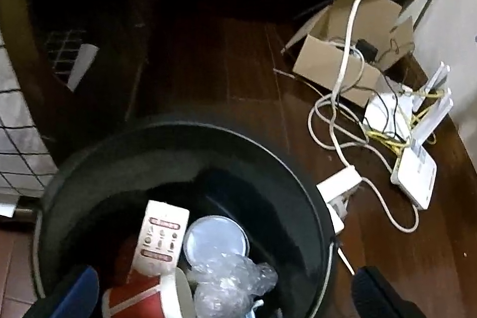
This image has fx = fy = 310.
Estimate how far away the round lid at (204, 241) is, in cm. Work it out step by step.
Actual size ~ 7.0 cm
Edge pixels: (183, 246), (244, 232)
Size in pixels = sqrt((244 - 183)**2 + (246 - 232)**2) = 63 px
Depth = focal length * actual size / size in pixels = 310 * 7.0 / 63 = 34.4 cm
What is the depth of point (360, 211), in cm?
54.1
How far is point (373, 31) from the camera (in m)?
0.752
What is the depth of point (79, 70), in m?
0.530
